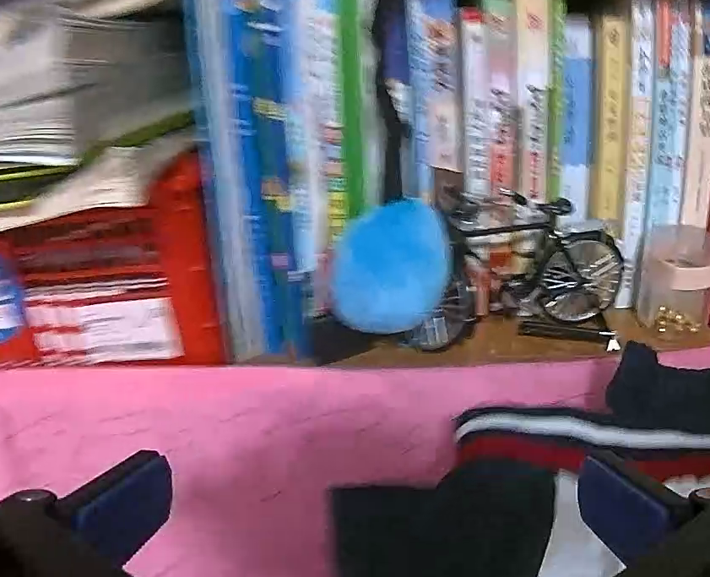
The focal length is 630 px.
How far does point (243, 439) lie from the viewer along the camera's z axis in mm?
323

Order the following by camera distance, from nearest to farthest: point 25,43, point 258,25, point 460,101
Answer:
point 25,43 → point 258,25 → point 460,101

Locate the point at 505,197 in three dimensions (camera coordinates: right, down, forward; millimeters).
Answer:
(95, -59, 394)

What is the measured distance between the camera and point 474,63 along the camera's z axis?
1.179 feet

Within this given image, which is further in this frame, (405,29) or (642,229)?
(642,229)

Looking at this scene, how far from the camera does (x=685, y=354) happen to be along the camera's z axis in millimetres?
371

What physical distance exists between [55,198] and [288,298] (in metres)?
0.164

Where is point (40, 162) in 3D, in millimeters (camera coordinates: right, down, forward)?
(-146, -59, 265)

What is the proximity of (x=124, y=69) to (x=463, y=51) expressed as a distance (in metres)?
0.194

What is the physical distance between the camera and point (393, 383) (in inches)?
14.41

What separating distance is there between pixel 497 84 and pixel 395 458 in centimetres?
22.9

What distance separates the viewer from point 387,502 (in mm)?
274

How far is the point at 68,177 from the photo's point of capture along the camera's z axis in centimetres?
26.7

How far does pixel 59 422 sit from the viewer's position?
0.337 m

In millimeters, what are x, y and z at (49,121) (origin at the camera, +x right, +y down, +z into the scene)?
(-140, -77, 258)

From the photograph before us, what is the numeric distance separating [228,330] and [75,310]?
0.331 feet

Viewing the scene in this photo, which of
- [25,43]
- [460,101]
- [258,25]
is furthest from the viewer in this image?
[460,101]

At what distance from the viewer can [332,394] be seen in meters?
0.357

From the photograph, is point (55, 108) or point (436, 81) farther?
point (436, 81)

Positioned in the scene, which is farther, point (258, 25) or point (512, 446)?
point (258, 25)

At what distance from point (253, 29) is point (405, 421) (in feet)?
0.748

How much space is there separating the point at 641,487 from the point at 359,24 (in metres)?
0.301

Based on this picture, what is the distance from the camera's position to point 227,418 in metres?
0.338
